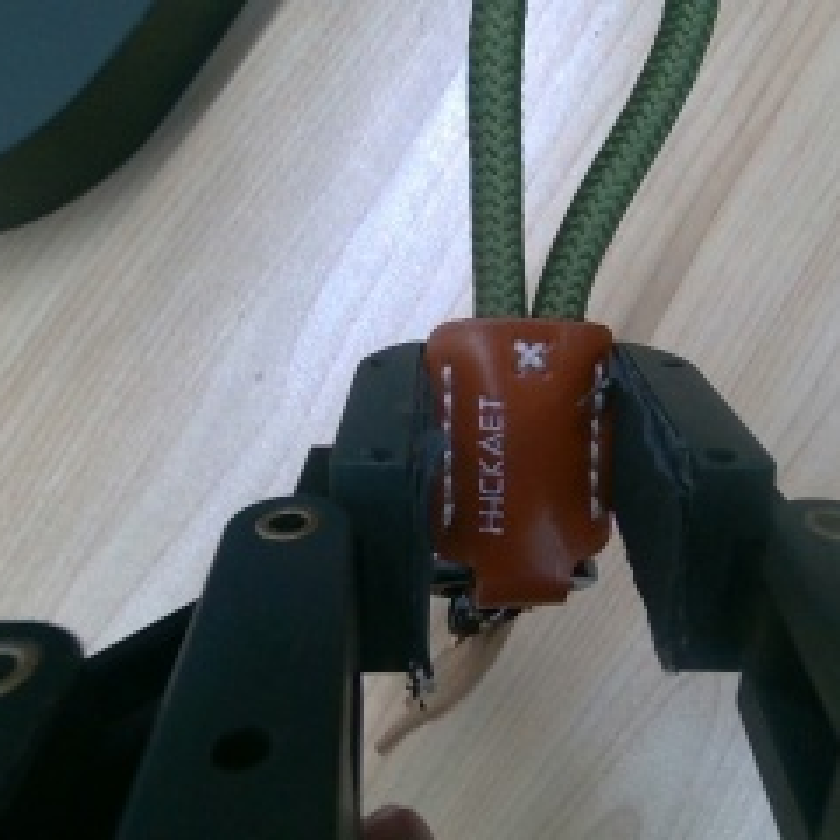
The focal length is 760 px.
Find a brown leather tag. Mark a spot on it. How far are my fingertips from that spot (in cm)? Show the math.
Where the fingertips would meet: at (506, 387), depth: about 10.8 cm
Brown leather tag: at (519, 519), depth: about 9.4 cm
Ahead = object depth - fingertip depth = 9.4 - 10.8 = -1.4 cm
Right of the fingertips: about 0.1 cm
Down from the fingertips: about 1.7 cm
Total distance = sqrt(ahead^2 + right^2 + down^2) = sqrt((-1.4)^2 + 0.1^2 + 1.7^2) = 2.2 cm
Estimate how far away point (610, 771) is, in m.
0.181
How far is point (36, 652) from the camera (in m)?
0.061
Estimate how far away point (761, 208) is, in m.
0.189
